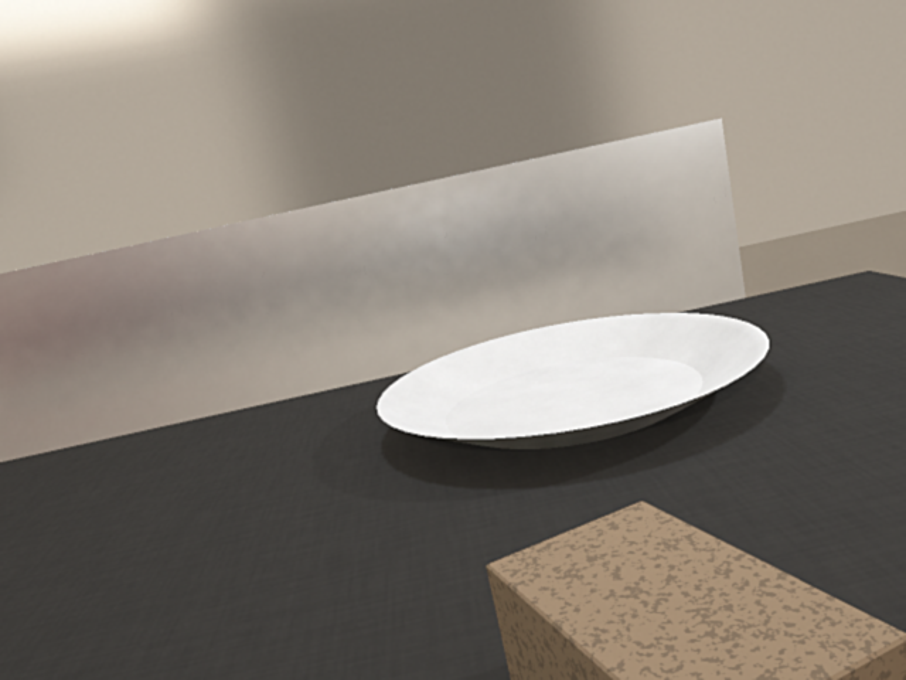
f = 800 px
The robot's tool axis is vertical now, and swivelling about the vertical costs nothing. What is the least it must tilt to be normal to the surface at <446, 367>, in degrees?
29
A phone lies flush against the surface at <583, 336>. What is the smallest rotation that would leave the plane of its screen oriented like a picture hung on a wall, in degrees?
61
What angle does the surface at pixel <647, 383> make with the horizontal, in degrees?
0
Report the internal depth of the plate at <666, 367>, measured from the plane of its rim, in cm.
2.2
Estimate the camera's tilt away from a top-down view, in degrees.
78
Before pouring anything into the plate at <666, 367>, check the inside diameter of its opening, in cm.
25.2
